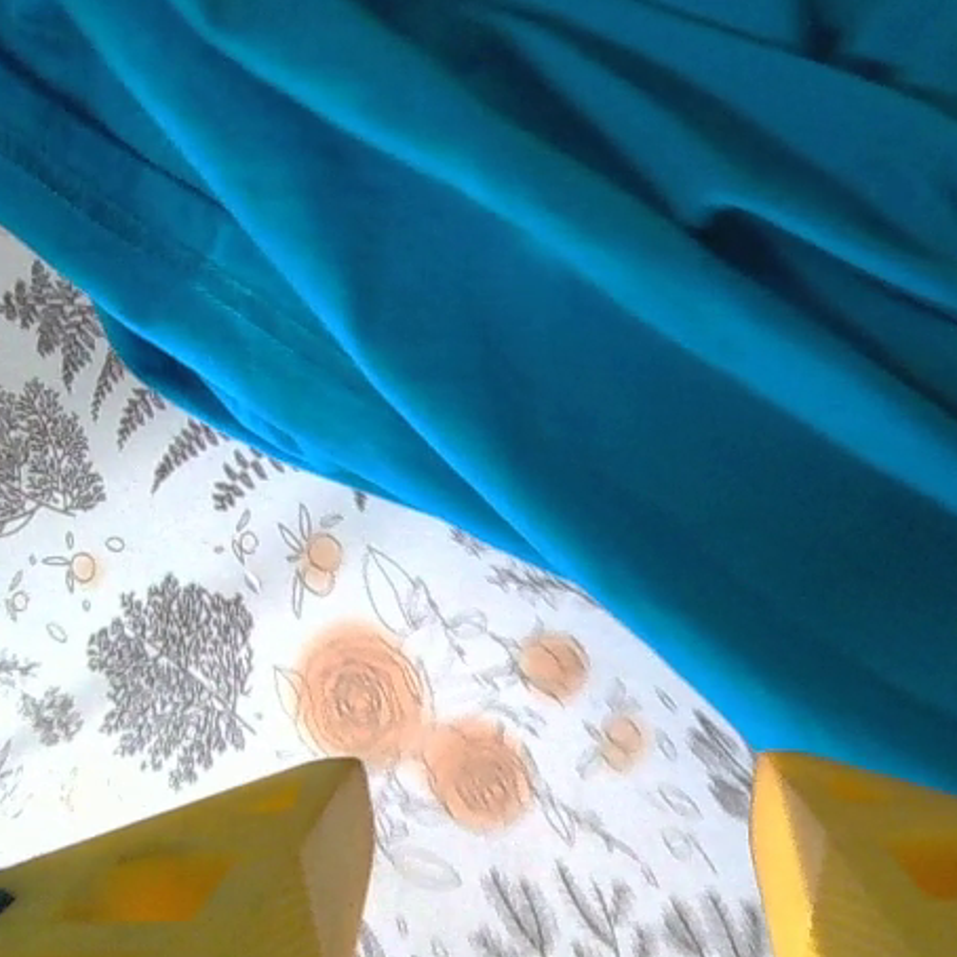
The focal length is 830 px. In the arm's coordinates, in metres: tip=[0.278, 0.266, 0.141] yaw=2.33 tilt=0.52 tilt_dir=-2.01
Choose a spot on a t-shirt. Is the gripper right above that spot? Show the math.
T-shirt: at (715, 294)
Spot straight below the gripper: (654, 639)
Error right in the image ≈ 0.018 m
Error up in the image ≈ 0.071 m
Image right, in the arm's axes = (cos(yaw), sin(yaw)) = (cos(2.33), sin(2.33)) = (-0.688, 0.725)
Image up, in the arm's axes = (-sin(yaw), cos(yaw)) = (-0.725, -0.688)
Move = error right × image right + error up × image up = 0.018 × (-0.688, 0.725) + 0.071 × (-0.725, -0.688) = (-0.064, -0.036) m
New position = tip + move = (0.278, 0.266) + (-0.064, -0.036) = (0.214, 0.230) m
Distance to move = √((-0.064)² + (-0.036)²) = 0.073 m
Lined up (within 0.02 m)? 0.073 ≥ 0.02, so no
